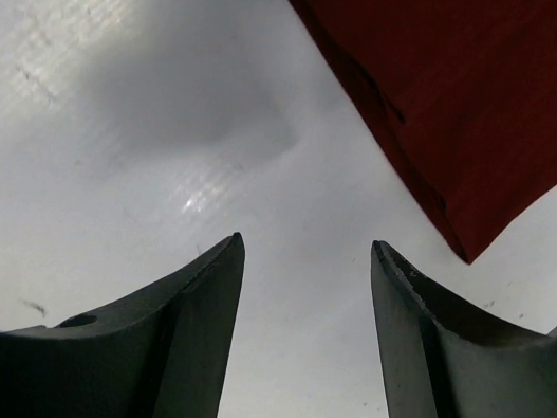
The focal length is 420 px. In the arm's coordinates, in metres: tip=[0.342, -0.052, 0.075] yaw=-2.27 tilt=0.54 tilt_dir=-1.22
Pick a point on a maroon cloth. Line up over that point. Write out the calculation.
Maroon cloth: pixel (491, 61)
Going straight down, the gripper lands at: (274, 182)
Error right in the picture: about 0.115 m
Error up in the picture: about 0.056 m
Picture right, in the arm's axes = (cos(yaw), sin(yaw)) = (cos(-2.27), sin(-2.27)) = (-0.644, -0.765)
Picture up, in the arm's axes = (-sin(yaw), cos(yaw)) = (0.765, -0.644)
Move = error right * picture right + error up * picture up = 0.115 * (-0.644, -0.765) + 0.056 * (0.765, -0.644) = (-0.031, -0.124) m
New position = tip + move = (0.342, -0.052) + (-0.031, -0.124) = (0.311, -0.176) m
Distance to move = sqrt((-0.031)^2 + (-0.124)^2) = 0.128 m
Already lined up (within 0.02 m)? 0.128 >= 0.02, so no
